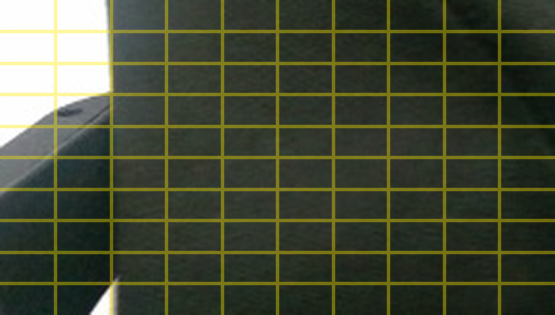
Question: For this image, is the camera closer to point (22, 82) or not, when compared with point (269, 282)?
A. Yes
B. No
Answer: B

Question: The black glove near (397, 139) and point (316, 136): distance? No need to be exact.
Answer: 1 centimetre.

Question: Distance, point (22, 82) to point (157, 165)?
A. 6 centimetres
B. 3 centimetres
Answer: A

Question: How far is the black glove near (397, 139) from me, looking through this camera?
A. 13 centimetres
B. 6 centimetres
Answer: B

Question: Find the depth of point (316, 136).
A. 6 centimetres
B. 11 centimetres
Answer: A

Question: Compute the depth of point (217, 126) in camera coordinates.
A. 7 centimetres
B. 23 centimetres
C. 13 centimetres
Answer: A

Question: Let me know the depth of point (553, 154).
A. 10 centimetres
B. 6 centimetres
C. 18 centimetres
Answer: B

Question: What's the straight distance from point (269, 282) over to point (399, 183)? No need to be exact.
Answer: 2 centimetres.

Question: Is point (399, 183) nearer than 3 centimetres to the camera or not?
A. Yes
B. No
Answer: B

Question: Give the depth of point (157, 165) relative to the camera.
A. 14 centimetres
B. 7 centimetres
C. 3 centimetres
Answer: B

